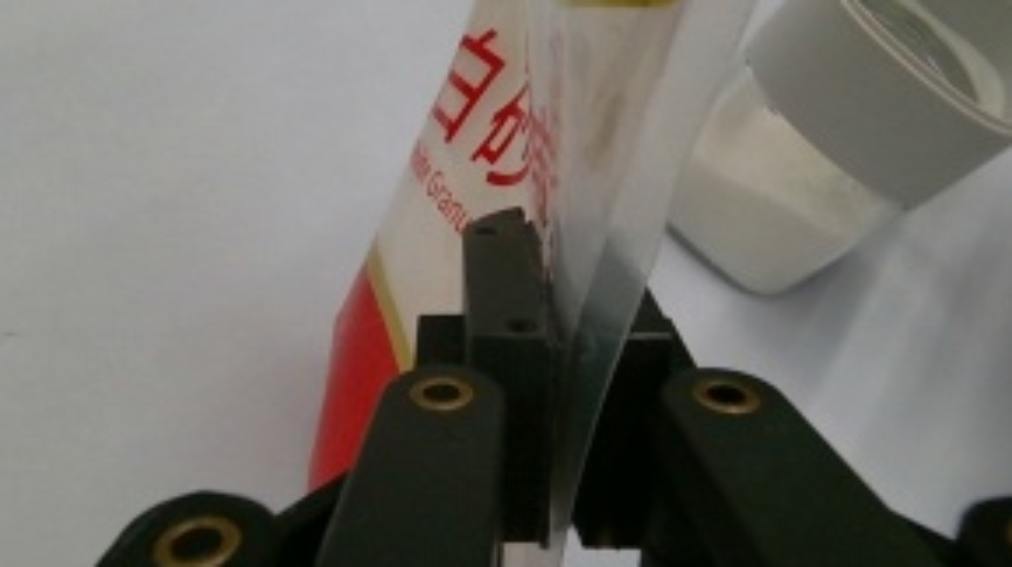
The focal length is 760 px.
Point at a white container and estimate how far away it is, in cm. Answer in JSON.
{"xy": [898, 78], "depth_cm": 19.6}
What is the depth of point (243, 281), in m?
0.22
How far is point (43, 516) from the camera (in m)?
0.17
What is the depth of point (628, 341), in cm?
8.1
